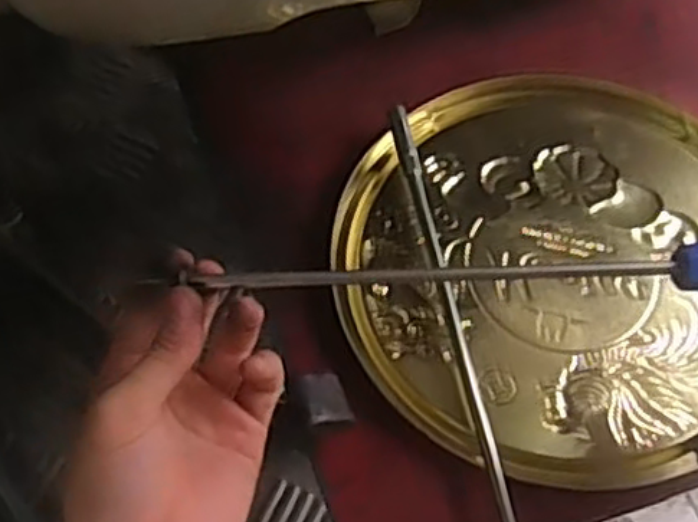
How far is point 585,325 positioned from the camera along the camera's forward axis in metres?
0.526

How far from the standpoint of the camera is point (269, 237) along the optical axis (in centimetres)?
54.4

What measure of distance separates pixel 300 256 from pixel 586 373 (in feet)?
0.564

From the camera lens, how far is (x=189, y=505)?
35.2 centimetres

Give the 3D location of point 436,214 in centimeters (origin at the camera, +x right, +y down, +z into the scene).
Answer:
(5.1, -2.7, 55.5)

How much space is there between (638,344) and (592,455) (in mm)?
72

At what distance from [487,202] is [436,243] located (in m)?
0.051

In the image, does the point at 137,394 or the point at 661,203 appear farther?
the point at 661,203

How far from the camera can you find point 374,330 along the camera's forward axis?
523 mm

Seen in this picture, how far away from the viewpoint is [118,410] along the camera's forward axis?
33.6 cm

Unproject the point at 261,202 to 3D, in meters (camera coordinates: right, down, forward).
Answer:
(-0.054, -0.035, 0.557)

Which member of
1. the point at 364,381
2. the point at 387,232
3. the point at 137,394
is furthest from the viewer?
the point at 387,232

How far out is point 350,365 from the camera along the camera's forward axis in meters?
0.506

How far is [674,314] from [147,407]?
32.0cm

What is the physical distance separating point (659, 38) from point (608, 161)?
0.343ft

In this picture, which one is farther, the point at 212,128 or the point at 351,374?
the point at 212,128

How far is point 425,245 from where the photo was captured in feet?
1.765

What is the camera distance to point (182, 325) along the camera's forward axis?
1.136 feet

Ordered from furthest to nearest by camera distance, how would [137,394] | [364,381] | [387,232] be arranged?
[387,232], [364,381], [137,394]

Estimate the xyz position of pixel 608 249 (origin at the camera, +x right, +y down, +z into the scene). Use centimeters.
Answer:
(15.0, -0.6, 55.2)

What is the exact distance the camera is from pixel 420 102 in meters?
0.594

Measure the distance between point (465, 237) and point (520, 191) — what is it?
4.7 cm

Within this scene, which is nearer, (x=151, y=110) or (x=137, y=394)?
(x=137, y=394)
